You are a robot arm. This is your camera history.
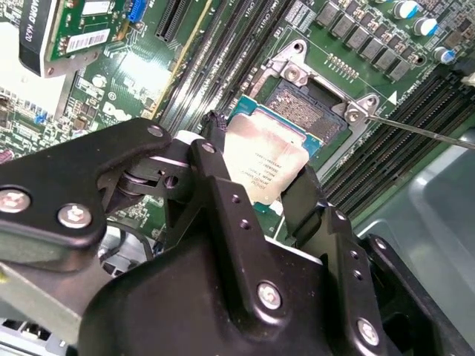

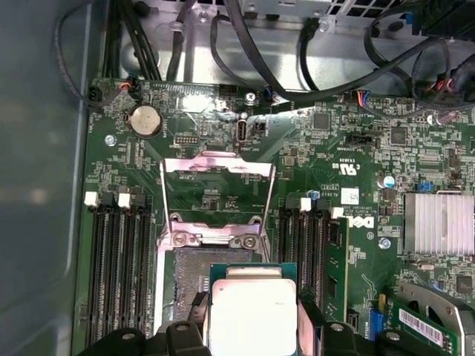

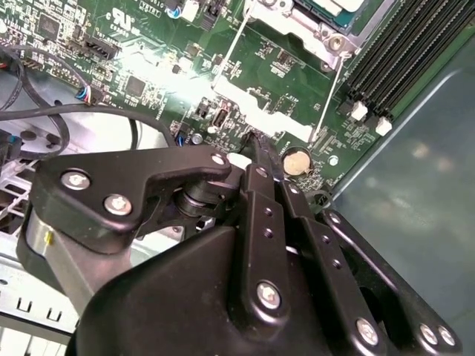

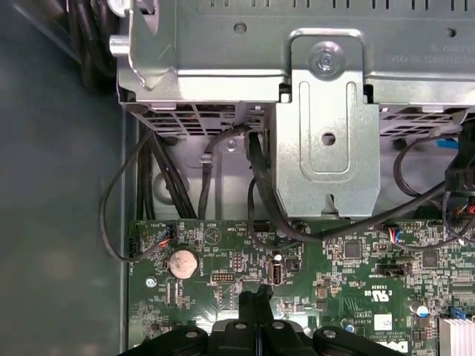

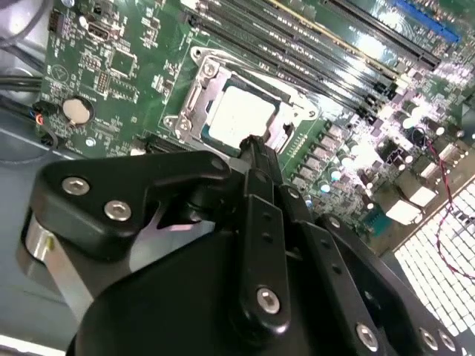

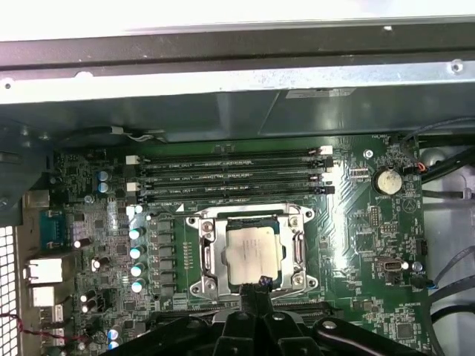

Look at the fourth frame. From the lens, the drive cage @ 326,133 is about 0.14 m away.
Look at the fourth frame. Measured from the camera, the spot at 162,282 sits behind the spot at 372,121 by 0.08 m.
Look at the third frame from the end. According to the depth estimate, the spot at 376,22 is 0.14 m from the camera.
